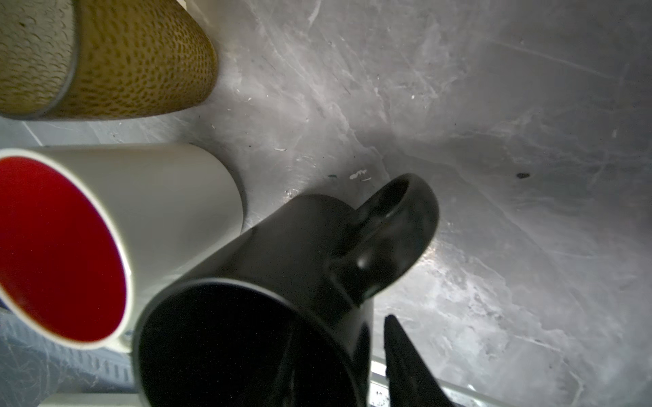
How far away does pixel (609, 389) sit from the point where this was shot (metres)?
approximately 0.151 metres
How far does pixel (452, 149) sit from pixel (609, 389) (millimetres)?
approximately 186 millimetres
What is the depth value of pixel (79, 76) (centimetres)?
approximately 7.6 centimetres
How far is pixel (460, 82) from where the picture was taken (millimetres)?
approximately 125 millimetres
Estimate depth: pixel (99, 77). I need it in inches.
approximately 3.2 inches
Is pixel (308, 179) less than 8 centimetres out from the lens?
no
